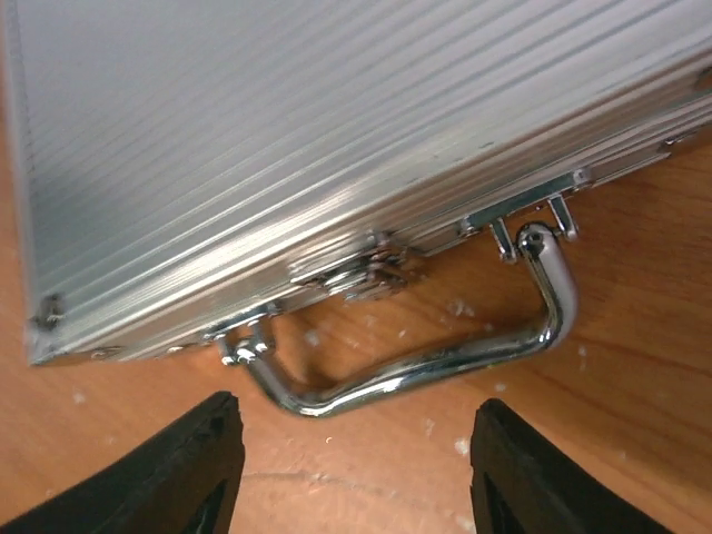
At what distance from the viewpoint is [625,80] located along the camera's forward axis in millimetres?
71

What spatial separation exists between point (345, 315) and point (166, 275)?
66mm

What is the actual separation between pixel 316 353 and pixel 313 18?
0.109 m

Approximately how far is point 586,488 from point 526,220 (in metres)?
0.090

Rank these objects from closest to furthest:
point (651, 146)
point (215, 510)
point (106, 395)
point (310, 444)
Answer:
1. point (215, 510)
2. point (651, 146)
3. point (310, 444)
4. point (106, 395)

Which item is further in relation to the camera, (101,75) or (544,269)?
(101,75)

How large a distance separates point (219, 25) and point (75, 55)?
0.210 ft

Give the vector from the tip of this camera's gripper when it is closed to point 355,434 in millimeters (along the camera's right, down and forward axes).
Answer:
(-2, 26, 56)

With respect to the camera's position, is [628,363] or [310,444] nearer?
[628,363]

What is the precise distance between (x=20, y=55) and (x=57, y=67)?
0.025 m

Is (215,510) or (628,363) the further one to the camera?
(628,363)

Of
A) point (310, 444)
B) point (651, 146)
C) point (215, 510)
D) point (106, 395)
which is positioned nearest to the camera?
point (215, 510)

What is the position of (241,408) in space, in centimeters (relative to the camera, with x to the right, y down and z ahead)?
(-4.5, 5.7, 17.3)

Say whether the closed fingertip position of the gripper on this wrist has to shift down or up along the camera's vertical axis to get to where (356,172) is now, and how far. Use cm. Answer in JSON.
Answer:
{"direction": "up", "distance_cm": 5.2}

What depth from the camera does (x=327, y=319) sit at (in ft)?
0.529

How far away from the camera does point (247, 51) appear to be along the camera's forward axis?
11.0 centimetres

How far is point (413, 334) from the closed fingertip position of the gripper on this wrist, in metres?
0.055

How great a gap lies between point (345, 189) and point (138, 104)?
78 mm

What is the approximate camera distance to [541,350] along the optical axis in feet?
0.400

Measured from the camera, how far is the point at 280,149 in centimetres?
10.2

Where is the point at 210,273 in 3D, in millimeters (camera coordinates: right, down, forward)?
(-35, 2, 106)

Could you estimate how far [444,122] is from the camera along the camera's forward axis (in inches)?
3.30

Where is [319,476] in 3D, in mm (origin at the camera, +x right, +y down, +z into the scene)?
(-13, 76, 155)

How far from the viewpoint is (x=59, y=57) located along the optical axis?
0.485 feet

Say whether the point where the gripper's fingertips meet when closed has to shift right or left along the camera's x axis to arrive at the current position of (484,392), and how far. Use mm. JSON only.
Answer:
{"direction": "right", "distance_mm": 39}

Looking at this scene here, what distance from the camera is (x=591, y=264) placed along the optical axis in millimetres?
126

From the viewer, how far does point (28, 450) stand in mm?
228
